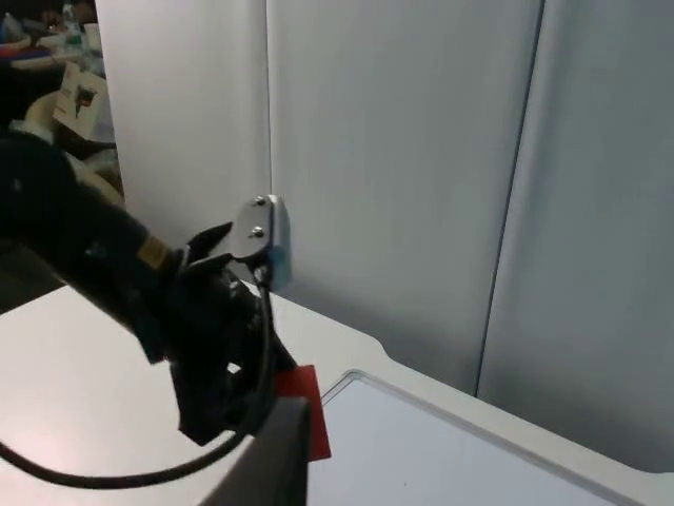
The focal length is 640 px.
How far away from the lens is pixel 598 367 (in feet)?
2.57

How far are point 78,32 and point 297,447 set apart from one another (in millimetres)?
2314

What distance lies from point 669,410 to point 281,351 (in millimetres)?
519

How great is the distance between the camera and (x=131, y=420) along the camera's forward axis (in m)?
0.78

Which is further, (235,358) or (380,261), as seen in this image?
(380,261)

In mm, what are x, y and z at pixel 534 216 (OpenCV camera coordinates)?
(232, -64, 756)

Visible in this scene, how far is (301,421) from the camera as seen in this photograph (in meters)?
0.10

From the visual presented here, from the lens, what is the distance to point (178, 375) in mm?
396

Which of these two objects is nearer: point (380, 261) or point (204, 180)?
point (380, 261)

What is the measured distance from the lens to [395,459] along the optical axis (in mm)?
734

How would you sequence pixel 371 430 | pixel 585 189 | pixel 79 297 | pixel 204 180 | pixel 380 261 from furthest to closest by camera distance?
pixel 204 180 > pixel 79 297 > pixel 380 261 > pixel 371 430 > pixel 585 189

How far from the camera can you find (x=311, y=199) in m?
0.98

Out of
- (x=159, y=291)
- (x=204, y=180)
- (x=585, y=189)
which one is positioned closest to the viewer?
(x=159, y=291)

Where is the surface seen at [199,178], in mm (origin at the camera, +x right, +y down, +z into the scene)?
(-239, -163, 1127)

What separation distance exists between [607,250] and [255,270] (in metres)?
0.48

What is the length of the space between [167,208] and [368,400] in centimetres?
60.6

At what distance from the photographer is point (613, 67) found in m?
0.64

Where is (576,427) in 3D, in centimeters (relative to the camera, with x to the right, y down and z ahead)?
(31.1, 20.2, 83.7)

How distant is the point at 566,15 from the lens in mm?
650

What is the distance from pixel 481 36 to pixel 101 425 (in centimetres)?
62.7

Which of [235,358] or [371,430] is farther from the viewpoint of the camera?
[371,430]

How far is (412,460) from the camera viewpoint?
0.73 meters

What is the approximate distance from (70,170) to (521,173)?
543 millimetres
